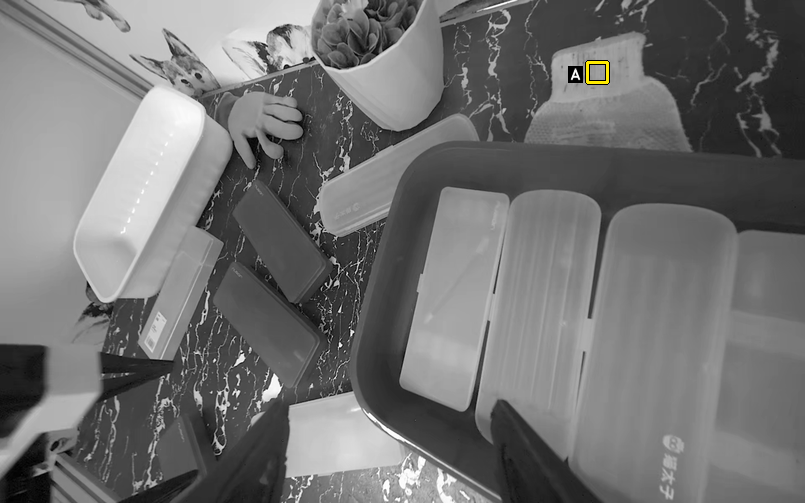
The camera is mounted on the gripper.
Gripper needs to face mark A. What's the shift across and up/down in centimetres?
right: 20.8 and up: 11.4

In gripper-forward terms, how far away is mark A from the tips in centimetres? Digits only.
27.2

